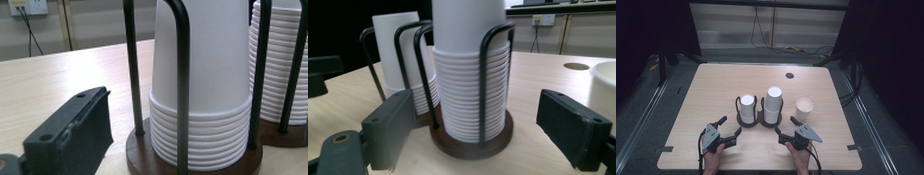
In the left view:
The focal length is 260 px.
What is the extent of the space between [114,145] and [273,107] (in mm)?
142

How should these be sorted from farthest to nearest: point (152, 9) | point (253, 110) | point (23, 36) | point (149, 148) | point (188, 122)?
point (152, 9)
point (23, 36)
point (149, 148)
point (253, 110)
point (188, 122)

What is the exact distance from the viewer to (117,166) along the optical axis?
0.201 m

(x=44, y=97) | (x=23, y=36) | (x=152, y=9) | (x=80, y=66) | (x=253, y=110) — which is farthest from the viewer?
(x=152, y=9)

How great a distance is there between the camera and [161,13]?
0.510 feet

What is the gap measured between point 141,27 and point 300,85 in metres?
1.631

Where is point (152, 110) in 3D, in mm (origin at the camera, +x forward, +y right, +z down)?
(185, 0, 16)

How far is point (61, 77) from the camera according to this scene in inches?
15.15

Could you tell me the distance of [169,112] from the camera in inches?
6.56

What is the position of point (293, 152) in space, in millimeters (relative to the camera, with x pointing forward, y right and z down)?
(201, 115, 53)

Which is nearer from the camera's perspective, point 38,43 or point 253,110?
point 253,110

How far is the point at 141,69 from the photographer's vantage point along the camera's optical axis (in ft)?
1.311

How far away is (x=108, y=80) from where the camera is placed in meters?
0.365

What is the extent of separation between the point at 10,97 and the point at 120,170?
20.2 centimetres

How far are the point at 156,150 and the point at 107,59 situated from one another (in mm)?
290

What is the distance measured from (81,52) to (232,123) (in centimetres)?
39.4

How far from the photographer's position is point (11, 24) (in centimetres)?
145.9

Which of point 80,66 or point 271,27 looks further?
point 80,66

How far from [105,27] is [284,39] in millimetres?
1570

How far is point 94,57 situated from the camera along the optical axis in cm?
46.5

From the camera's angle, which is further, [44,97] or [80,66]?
[80,66]

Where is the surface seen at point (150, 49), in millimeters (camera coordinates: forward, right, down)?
(503, -6, -74)

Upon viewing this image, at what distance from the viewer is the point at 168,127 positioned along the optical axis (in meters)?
0.172
